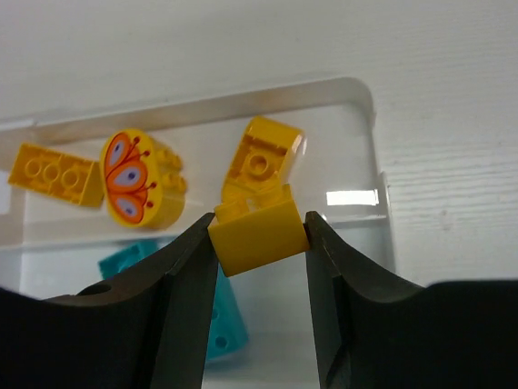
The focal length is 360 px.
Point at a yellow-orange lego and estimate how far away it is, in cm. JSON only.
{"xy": [66, 177], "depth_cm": 24.0}
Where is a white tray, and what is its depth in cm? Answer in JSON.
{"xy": [48, 262], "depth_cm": 25.6}
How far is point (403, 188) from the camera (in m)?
0.218
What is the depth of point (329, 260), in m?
0.092
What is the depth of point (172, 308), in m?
0.076
